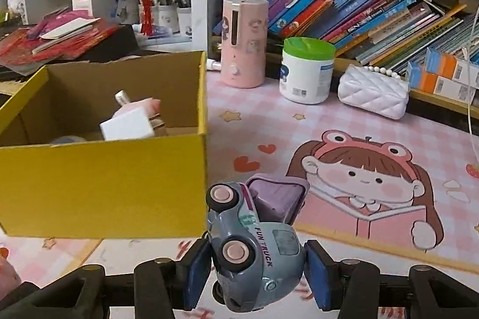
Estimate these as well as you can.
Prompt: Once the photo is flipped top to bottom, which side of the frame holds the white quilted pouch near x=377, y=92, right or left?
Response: Right

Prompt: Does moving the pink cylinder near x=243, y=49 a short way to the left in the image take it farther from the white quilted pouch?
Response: Yes

